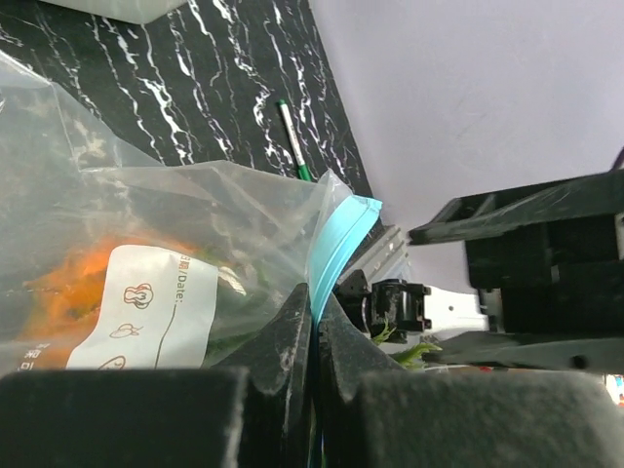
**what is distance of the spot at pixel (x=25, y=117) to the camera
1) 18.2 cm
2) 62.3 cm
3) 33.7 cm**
3

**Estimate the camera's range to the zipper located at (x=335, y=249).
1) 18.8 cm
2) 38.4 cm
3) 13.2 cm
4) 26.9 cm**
3

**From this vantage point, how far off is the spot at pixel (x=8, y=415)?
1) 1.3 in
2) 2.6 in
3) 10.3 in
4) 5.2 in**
1

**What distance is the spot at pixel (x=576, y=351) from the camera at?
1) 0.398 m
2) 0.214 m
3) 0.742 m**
2

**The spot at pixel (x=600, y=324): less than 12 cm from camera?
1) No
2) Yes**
1

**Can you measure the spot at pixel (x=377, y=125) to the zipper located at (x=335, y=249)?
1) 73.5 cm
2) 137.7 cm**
1

